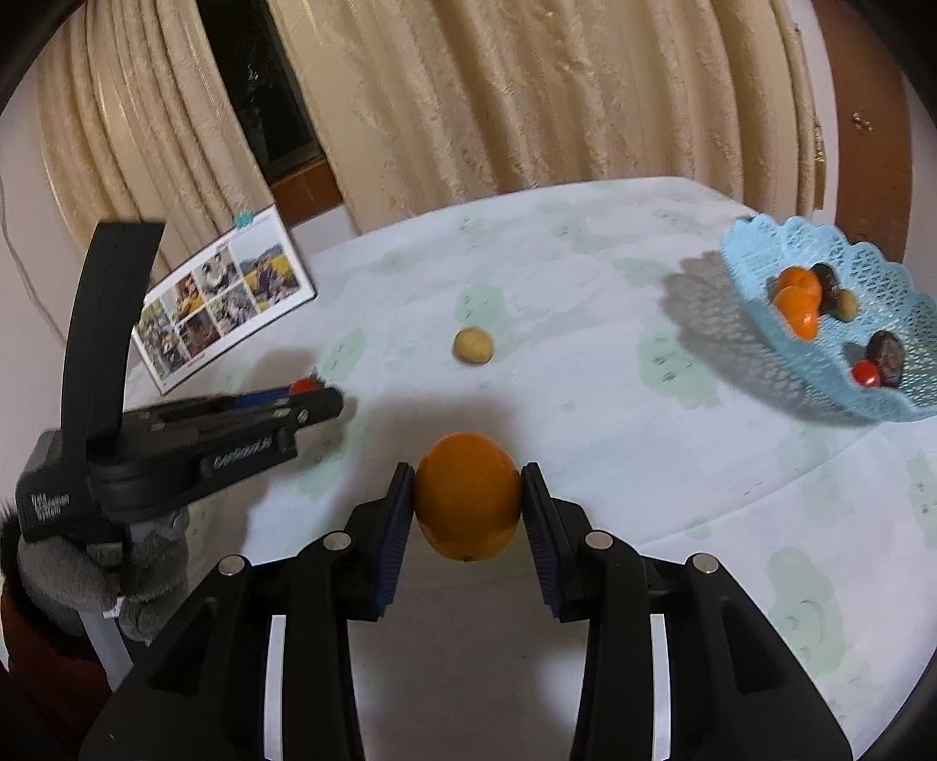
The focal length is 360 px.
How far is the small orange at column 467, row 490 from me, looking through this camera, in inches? 4.1 inches
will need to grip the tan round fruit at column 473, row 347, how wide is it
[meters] 0.026 meters
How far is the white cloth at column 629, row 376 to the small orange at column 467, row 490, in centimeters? 13.7 centimeters
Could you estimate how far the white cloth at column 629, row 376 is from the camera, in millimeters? 195 millimeters
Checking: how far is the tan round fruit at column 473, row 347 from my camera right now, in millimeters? 230 millimeters
